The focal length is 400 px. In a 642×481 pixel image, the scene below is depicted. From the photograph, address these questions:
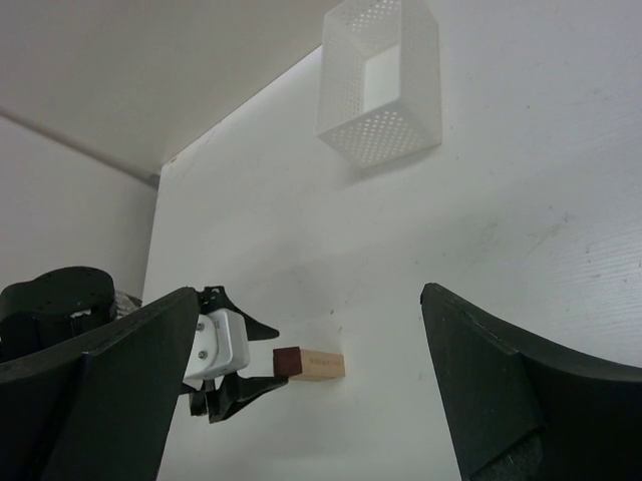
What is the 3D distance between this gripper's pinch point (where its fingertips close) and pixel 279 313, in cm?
43.3

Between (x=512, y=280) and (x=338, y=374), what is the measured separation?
0.218 metres

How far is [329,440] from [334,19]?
544 millimetres

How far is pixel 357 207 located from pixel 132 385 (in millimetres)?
452

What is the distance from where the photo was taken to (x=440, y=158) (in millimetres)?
469

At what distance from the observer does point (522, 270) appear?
374 millimetres

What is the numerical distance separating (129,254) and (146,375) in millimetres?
961

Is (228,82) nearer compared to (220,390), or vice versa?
(220,390)

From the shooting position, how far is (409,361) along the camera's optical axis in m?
0.420

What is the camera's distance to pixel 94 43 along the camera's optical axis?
0.680 meters

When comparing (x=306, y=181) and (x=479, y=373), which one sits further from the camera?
(x=306, y=181)

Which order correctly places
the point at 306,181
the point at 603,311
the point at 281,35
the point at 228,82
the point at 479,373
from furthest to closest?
the point at 228,82, the point at 281,35, the point at 306,181, the point at 603,311, the point at 479,373

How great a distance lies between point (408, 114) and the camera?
428 millimetres

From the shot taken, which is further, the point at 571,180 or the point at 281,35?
the point at 281,35

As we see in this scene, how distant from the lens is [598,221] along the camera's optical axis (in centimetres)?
34.4

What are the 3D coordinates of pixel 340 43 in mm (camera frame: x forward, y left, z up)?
(550, -25, 279)

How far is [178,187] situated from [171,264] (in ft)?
0.625

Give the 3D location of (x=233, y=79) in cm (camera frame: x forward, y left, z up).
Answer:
(76.4, 17.4, 31.7)

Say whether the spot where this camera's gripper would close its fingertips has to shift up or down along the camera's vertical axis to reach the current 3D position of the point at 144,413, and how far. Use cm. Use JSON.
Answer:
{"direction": "down", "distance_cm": 2.6}

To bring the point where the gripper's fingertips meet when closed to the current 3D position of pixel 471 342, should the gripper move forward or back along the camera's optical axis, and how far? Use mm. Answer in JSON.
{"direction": "back", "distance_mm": 49}

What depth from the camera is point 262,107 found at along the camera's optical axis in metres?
0.770

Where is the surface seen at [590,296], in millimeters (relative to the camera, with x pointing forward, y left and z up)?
(332, -226, -45)

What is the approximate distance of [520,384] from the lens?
7.5cm

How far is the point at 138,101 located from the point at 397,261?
65.5cm

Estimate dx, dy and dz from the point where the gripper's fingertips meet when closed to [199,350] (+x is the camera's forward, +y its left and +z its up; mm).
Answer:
(117, 78, -53)

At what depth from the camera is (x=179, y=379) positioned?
128 millimetres

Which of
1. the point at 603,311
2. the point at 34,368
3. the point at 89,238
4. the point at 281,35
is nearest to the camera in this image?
the point at 34,368
